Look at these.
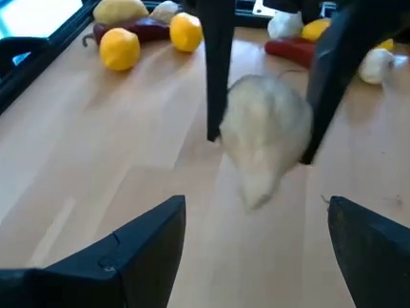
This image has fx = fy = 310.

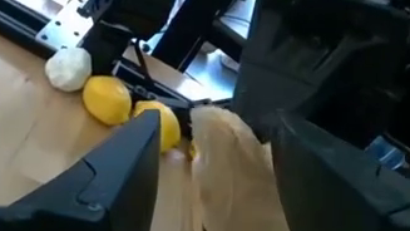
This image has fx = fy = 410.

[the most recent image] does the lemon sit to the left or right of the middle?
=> Left
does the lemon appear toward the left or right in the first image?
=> Left
